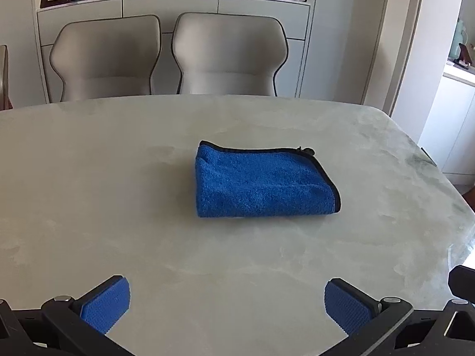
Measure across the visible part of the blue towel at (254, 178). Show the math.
Actual span ~ 19.7 cm
Endpoints: (195, 179), (329, 178)
Apparent span = sqrt((329 - 195)**2 + (179 - 178)**2) = 134 px
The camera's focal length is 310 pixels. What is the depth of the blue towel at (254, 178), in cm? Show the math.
Depth = focal length * actual span / apparent span = 310 * 19.7 / 134 = 45.6 cm
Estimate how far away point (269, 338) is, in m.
0.289
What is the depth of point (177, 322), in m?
0.296
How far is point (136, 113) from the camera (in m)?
0.624
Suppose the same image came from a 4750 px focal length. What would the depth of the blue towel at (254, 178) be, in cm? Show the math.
Depth = focal length * actual span / apparent span = 4750 * 19.7 / 134 = 698.3 cm
